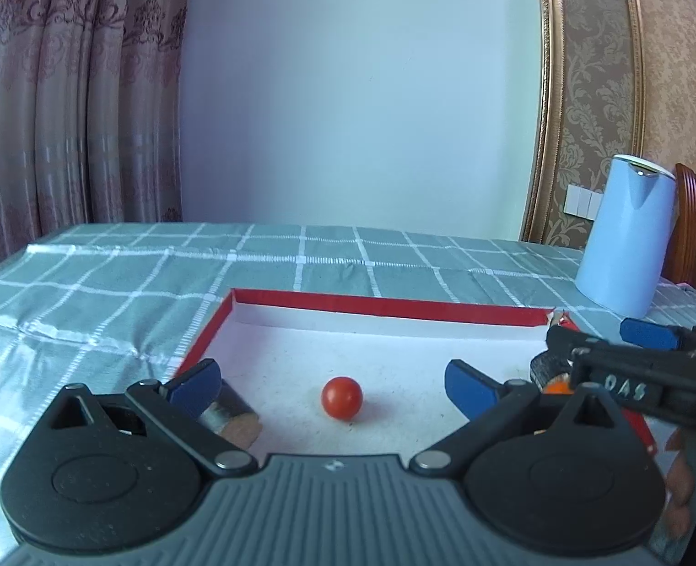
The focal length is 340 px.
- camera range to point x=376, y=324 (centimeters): 29.5
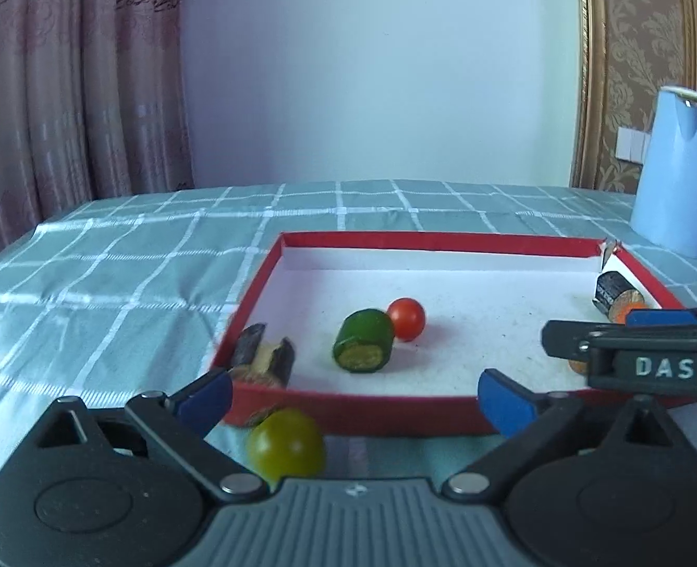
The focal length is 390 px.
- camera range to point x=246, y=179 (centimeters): 122.3
